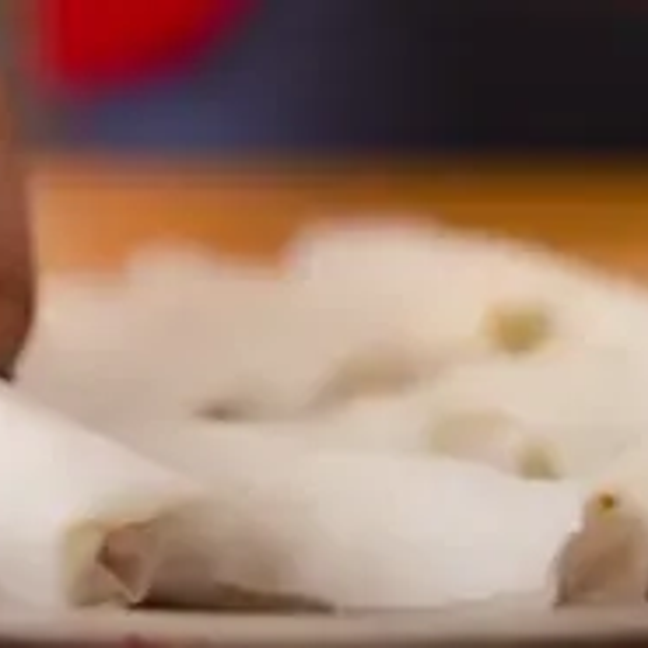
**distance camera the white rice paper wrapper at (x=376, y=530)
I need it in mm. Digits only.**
487

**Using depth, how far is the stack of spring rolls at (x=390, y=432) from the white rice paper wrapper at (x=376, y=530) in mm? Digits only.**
70

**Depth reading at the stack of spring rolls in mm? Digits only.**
557

